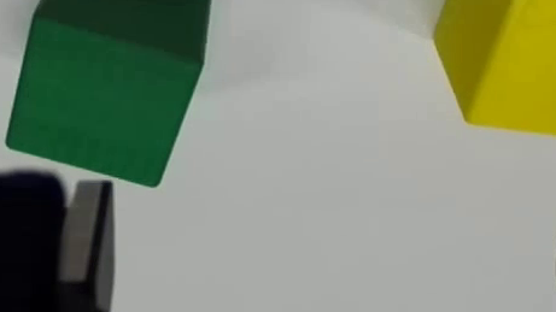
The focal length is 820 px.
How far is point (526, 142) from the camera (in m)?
0.298
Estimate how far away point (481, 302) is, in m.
0.344
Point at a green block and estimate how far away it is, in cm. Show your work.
Location: (118, 28)
Endpoints: (28, 43), (193, 90)
Apparent span = √((193 − 28)² + (90 − 43)²) = 172 px
Physical span ≈ 4.8 cm
Distance from the camera = focal length × physical span ÷ apparent span = 820 × 4.8 ÷ 172 = 22.9 cm
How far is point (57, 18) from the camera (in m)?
0.229
